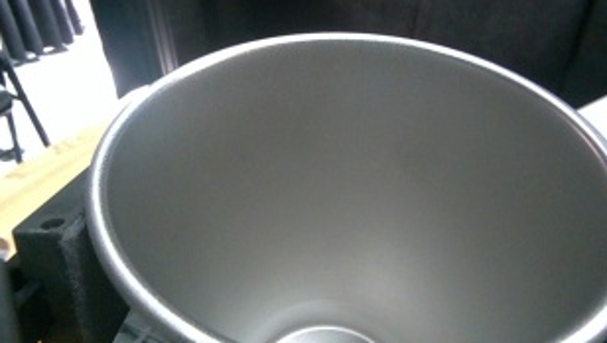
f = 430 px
<question>Pixel (314,192) or pixel (196,30): which one is farther away from the camera? Reply in plain English.</question>
<answer>Between pixel (314,192) and pixel (196,30), the more distant from the lens is pixel (196,30).</answer>
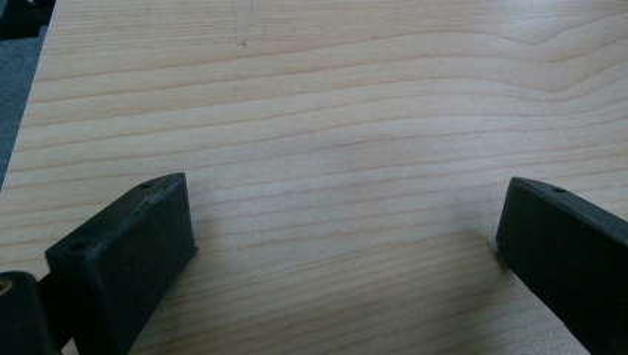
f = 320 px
<question>Pixel (516,79) or pixel (391,269): which one is farther away from the camera? Reply in plain English.</question>
<answer>Between pixel (516,79) and pixel (391,269), the more distant from the lens is pixel (516,79).</answer>
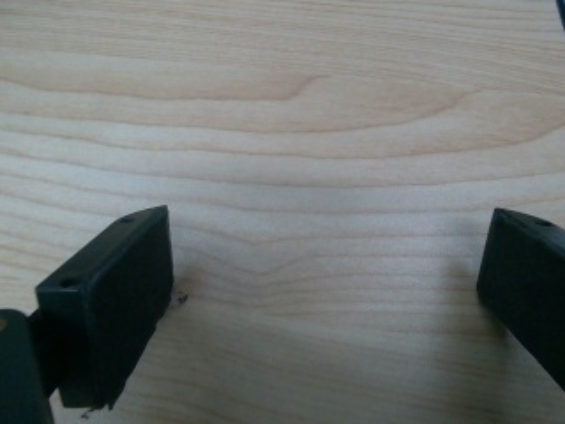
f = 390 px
<question>Pixel (52,175) or pixel (237,57): which one is farther away from the camera? Reply in plain English.</question>
<answer>Between pixel (52,175) and pixel (237,57), the more distant from the lens is pixel (237,57).</answer>
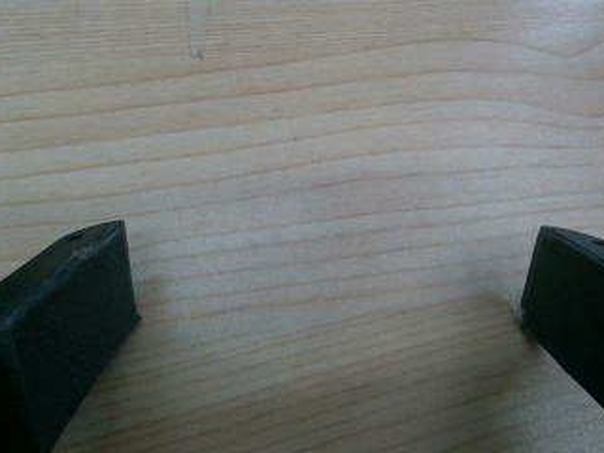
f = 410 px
<question>Pixel (46,404) or pixel (404,165): which one is farther away from the camera? Reply in plain English.</question>
<answer>Between pixel (46,404) and pixel (404,165), the more distant from the lens is pixel (404,165).</answer>
